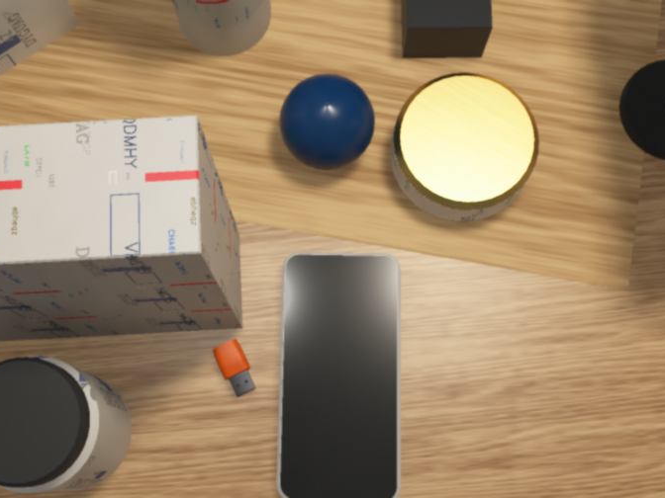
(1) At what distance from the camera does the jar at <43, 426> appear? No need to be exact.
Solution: 46cm
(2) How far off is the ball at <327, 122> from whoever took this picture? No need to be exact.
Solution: 55cm
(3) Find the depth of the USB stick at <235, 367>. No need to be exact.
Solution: 57cm
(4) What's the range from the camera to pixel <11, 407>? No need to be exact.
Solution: 46cm
